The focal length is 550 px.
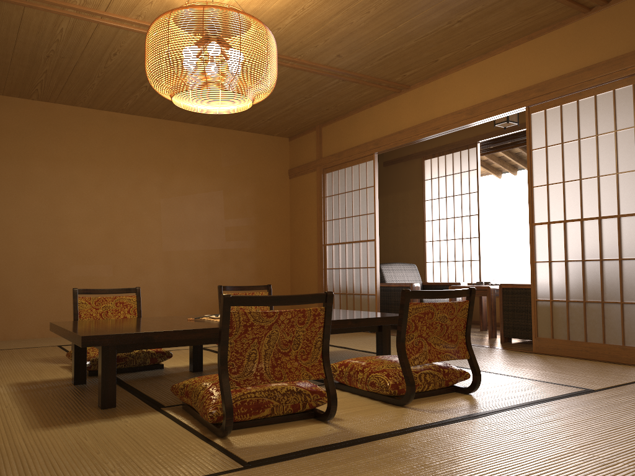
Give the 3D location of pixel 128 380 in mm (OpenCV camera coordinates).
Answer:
(-1127, 788, 3283)

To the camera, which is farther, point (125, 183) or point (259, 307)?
point (125, 183)

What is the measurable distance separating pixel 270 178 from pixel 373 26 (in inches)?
133

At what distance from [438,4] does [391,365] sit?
102 inches

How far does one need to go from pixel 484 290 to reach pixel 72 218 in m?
4.37

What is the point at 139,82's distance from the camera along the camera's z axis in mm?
5292

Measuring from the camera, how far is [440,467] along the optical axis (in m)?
1.74

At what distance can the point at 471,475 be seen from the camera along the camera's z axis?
1663 millimetres

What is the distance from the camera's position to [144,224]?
6364 mm

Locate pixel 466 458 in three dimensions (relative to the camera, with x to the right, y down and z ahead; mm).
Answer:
(492, 694, 1823)

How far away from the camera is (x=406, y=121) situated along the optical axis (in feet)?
18.1

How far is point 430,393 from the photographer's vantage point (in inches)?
108

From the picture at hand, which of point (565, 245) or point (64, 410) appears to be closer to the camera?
point (64, 410)

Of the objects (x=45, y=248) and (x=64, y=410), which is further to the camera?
(x=45, y=248)

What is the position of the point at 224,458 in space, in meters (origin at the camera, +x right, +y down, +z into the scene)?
(-0.31, 0.71, 1.85)

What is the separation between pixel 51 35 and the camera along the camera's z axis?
4.27m

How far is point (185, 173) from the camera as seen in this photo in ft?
21.8

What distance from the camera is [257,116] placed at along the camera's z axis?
6477mm

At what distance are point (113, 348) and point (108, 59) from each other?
311 centimetres

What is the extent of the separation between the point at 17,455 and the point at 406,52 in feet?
13.3

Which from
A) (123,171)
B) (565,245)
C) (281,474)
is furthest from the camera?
(123,171)

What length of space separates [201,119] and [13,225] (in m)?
2.36

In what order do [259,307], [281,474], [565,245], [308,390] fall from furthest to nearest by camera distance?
1. [259,307]
2. [565,245]
3. [308,390]
4. [281,474]
